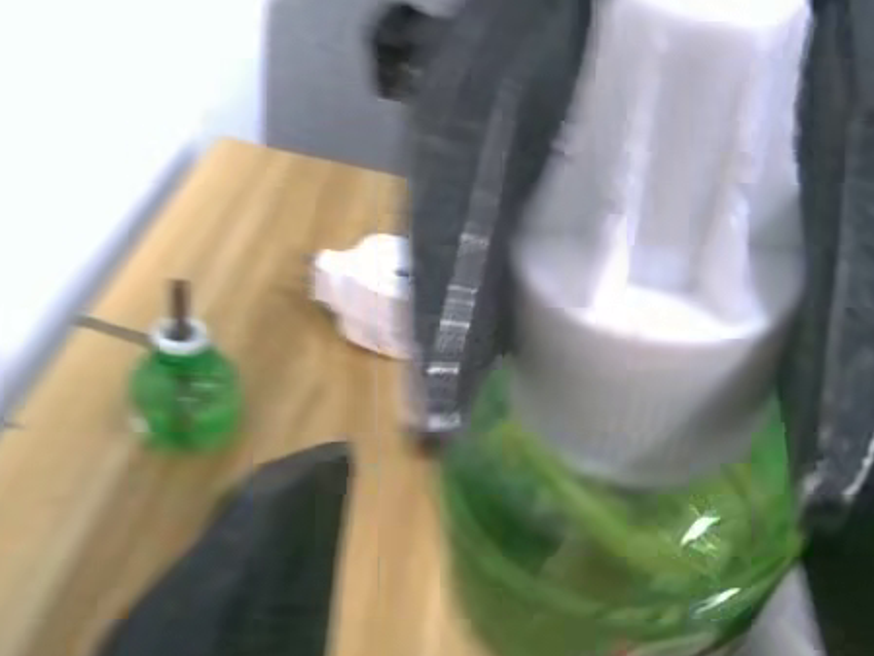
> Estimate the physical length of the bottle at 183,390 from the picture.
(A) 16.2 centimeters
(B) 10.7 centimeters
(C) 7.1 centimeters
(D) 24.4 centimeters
(C) 7.1 centimeters
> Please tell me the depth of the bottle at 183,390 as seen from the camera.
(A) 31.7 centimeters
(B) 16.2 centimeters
(A) 31.7 centimeters
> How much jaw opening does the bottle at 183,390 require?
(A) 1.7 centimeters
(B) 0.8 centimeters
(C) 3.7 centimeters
(C) 3.7 centimeters
